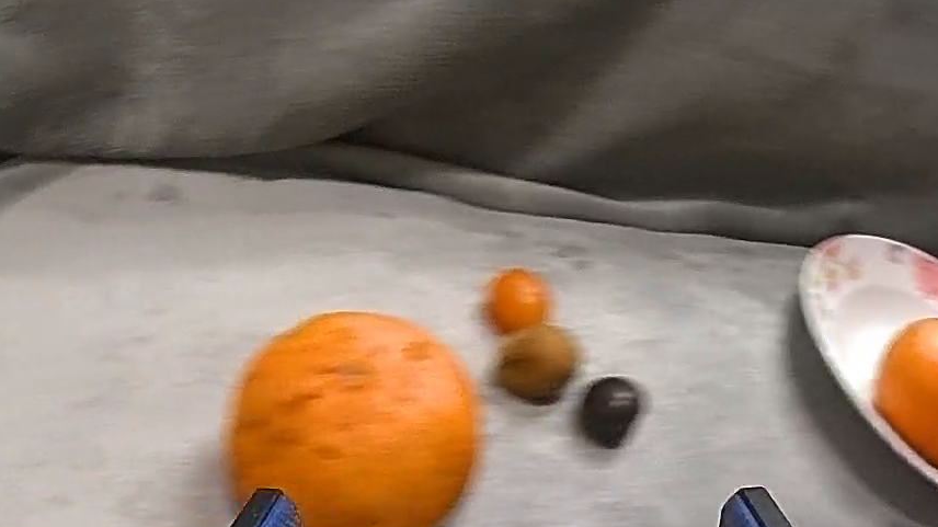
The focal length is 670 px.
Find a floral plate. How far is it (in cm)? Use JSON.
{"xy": [843, 293], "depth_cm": 31.3}
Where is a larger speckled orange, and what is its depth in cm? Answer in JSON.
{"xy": [355, 435], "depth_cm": 16.1}
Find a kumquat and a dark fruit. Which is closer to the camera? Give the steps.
Kumquat: pixel (519, 300), depth ≈ 25.8 cm
Dark fruit: pixel (613, 410), depth ≈ 22.9 cm
Depths: 22.9 < 25.8
Closer: dark fruit
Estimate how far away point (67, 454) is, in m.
0.177
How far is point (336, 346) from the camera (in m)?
0.176
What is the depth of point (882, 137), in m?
0.330
